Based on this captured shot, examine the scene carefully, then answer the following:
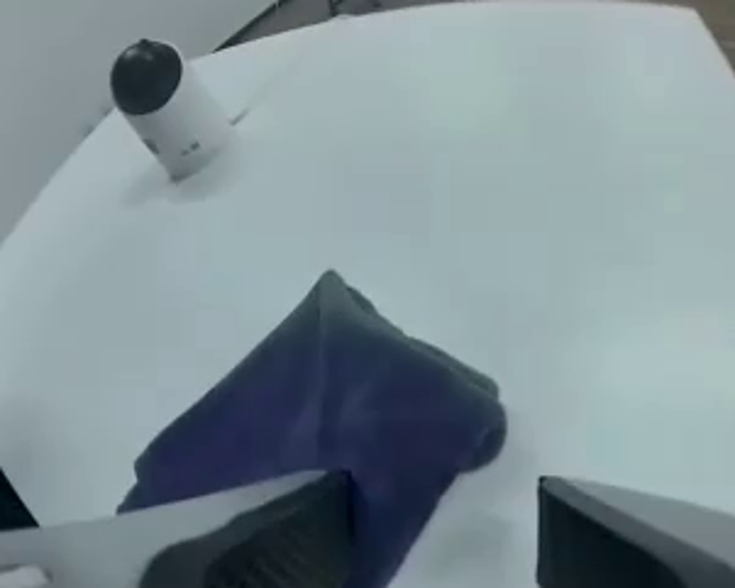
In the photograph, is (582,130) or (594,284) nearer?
(594,284)

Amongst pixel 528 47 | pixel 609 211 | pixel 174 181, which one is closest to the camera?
pixel 609 211

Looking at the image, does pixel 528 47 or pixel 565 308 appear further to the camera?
pixel 528 47

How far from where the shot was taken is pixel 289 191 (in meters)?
0.252

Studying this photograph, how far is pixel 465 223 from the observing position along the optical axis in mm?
189

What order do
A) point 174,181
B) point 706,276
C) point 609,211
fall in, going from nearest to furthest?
point 706,276 → point 609,211 → point 174,181

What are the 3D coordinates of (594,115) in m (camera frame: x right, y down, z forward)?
(0.139, -0.116, 0.190)

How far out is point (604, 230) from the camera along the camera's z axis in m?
0.156

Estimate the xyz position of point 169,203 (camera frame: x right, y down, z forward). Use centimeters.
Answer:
(-17.3, -7.7, 30.7)

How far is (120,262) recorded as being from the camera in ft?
0.948

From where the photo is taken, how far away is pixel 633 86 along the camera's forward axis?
0.624 ft

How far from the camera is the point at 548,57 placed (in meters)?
0.231

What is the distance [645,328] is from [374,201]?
0.532ft

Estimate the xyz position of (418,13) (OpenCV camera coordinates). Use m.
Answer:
(0.045, -0.311, 0.347)

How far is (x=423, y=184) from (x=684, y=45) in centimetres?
25.7

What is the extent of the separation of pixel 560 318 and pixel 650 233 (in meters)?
0.068

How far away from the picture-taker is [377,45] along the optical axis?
0.326 metres

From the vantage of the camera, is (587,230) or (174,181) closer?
(587,230)

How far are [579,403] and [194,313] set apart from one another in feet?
0.727

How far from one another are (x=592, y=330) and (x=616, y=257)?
41 millimetres

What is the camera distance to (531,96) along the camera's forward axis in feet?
0.707

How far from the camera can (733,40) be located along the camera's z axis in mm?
1115

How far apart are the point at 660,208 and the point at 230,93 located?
427 mm
